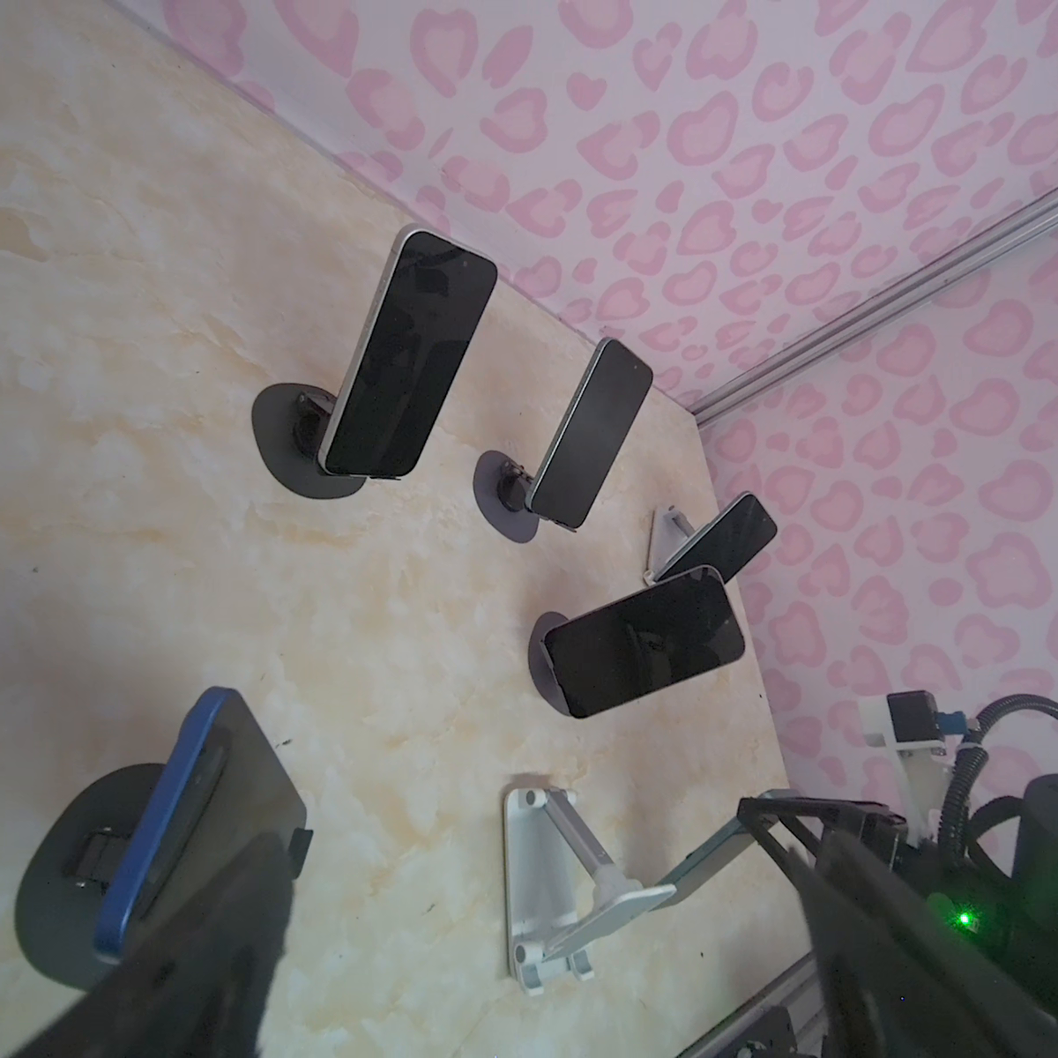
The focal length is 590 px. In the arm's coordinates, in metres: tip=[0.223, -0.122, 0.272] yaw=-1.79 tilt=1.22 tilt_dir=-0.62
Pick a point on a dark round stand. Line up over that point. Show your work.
Dark round stand: at (60, 879)
Where the gripper would land: (74, 919)
Gap right in the picture ≈ -0.010 m
Gap up in the picture ≈ 0.013 m
Picture right, in the arm's axes = (cos(yaw), sin(yaw)) = (cos(-1.79), sin(-1.79)) = (-0.217, -0.976)
Picture up, in the arm's axes = (-sin(yaw), cos(yaw)) = (0.976, -0.217)
Move = gap right × picture right + gap up × picture up = -0.010 × (-0.217, -0.976) + 0.013 × (0.976, -0.217) = (0.015, 0.007) m
New position = tip + move = (0.223, -0.122) + (0.015, 0.007) = (0.238, -0.115) m
Length of the move = √(0.015² + 0.007²) = 0.017 m
Lined up already (within 0.02 m)? 0.017 < 0.02, so yes
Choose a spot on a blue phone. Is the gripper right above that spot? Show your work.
Blue phone: at (201, 826)
Where the gripper would land: (74, 919)
Gap right in the picture ≈ -0.003 m
Gap up in the picture ≈ 0.020 m
Picture right, in the arm's axes = (cos(yaw), sin(yaw)) = (cos(-1.79), sin(-1.79)) = (-0.217, -0.976)
Picture up, in the arm's axes = (-sin(yaw), cos(yaw)) = (0.976, -0.217)
Move = gap right × picture right + gap up × picture up = -0.003 × (-0.217, -0.976) + 0.020 × (0.976, -0.217) = (0.020, -0.001) m
New position = tip + move = (0.223, -0.122) + (0.020, -0.001) = (0.243, -0.123) m
Length of the move = √(0.020² + (-0.001)²) = 0.02002 m
Lined up (within 0.02 m)? 0.02002 ≥ 0.02, so no
